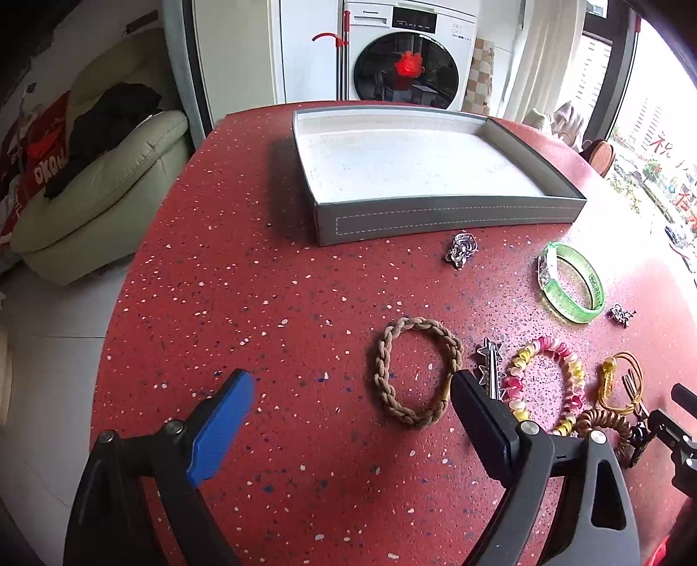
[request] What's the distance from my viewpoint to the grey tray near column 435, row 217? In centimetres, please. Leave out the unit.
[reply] 18.2
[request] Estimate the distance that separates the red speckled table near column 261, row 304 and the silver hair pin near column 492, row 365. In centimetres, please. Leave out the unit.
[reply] 14.2
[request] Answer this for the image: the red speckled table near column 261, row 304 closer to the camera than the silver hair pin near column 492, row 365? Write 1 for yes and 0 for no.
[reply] 0
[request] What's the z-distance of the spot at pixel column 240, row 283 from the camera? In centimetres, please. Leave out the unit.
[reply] 17.0
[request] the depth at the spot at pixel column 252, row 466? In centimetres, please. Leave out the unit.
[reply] 10.9
